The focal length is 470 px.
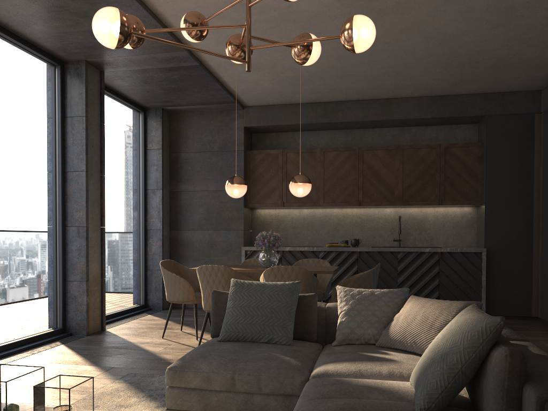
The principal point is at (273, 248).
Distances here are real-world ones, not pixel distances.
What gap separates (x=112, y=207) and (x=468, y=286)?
487 centimetres

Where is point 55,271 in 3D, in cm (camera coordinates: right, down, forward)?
(-237, 24, 512)

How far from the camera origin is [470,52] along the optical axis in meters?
5.01

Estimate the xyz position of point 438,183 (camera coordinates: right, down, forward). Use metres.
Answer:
(2.32, -0.92, 6.67)

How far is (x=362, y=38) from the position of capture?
2485 mm

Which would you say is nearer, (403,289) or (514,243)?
(403,289)

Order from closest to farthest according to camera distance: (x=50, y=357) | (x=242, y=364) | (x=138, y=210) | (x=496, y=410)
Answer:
(x=496, y=410), (x=242, y=364), (x=50, y=357), (x=138, y=210)

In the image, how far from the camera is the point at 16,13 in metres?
4.06

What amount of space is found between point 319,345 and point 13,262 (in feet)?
10.2

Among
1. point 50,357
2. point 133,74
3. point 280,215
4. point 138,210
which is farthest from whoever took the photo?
point 280,215

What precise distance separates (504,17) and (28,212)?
4843mm

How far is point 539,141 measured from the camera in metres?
6.25

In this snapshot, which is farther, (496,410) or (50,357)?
(50,357)

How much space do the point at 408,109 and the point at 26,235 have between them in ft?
16.6

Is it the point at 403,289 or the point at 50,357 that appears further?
the point at 50,357

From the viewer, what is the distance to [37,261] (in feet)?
15.9

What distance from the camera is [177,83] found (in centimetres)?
590

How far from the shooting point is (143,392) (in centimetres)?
324

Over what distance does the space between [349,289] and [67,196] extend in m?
3.47

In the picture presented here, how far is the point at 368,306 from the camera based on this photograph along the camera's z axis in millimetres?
3186

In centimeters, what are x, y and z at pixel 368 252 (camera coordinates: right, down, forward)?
(134, 6, 668)

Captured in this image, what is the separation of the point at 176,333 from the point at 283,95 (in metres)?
3.52

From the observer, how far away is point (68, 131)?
17.0ft
